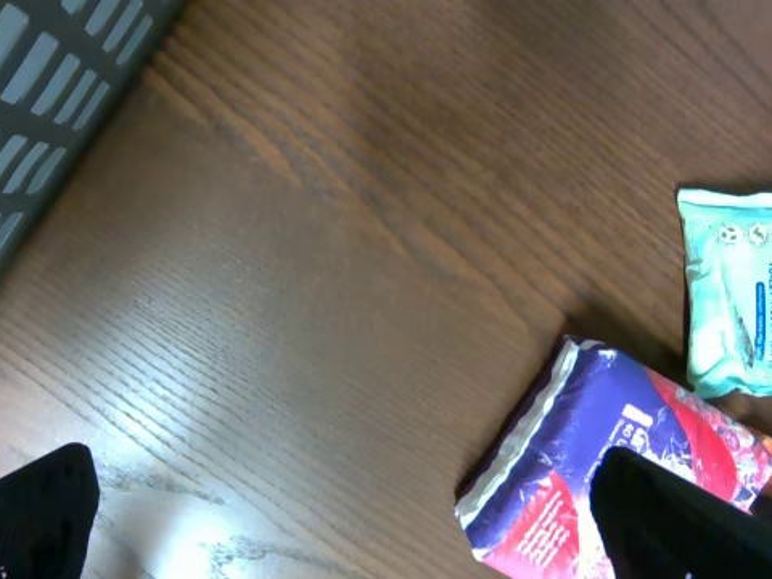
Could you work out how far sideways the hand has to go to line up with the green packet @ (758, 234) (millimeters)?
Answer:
right 245 millimeters
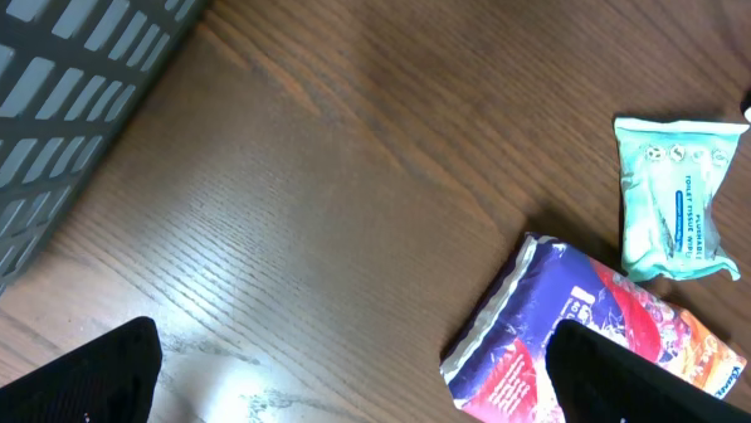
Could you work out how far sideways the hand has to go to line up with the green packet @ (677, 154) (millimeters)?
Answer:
right 235 millimeters
